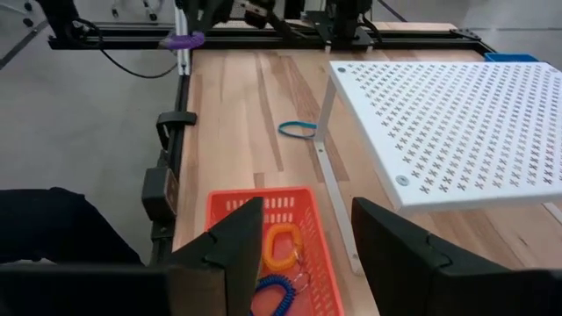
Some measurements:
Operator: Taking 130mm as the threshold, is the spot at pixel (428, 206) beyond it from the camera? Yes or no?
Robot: yes
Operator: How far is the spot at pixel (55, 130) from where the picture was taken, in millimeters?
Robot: 1672
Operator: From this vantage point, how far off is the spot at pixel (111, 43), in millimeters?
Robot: 607
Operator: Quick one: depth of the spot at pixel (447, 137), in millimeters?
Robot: 268
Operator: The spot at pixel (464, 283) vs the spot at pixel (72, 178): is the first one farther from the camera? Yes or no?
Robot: no
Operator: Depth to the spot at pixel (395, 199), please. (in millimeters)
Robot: 219
